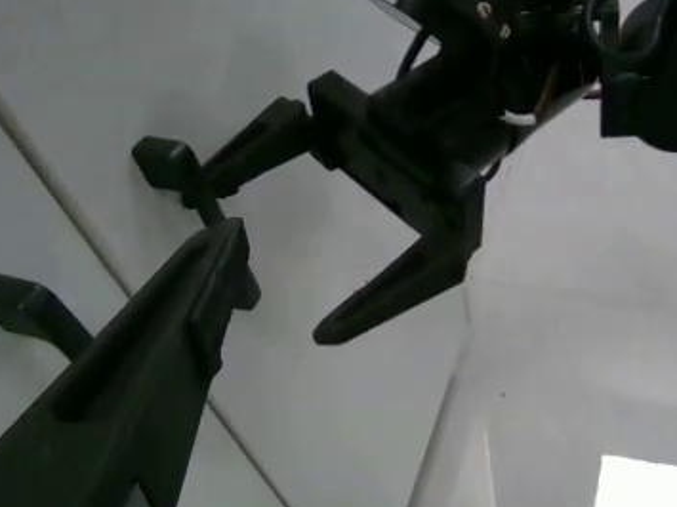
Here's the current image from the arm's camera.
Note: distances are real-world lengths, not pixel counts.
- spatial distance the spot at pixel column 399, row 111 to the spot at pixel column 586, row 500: 67.8 centimetres.
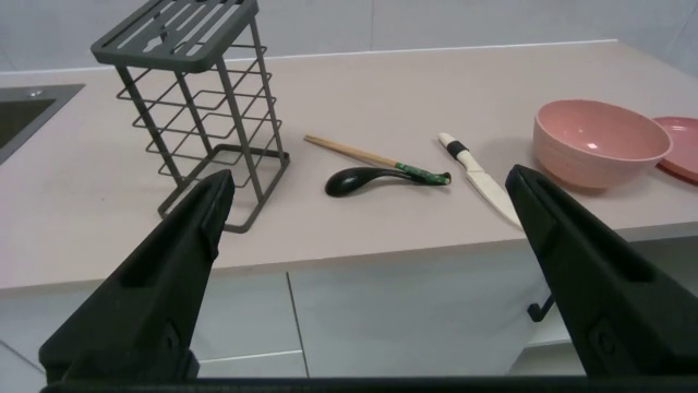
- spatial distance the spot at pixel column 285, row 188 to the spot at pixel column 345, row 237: 11.6 centimetres.
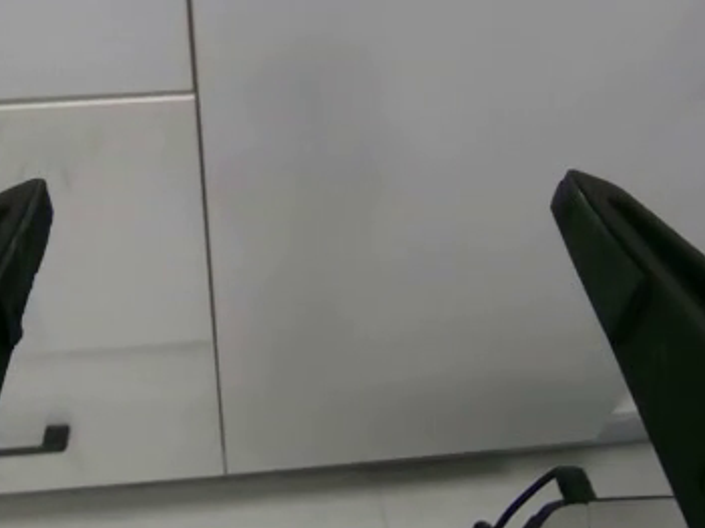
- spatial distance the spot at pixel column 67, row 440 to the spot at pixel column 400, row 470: 39.5 centimetres.
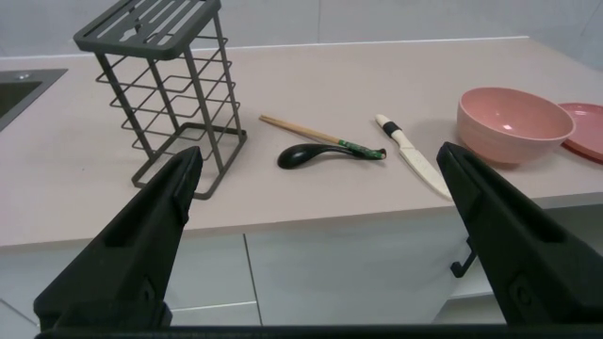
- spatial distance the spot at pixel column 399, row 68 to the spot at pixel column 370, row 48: 13.6 centimetres.
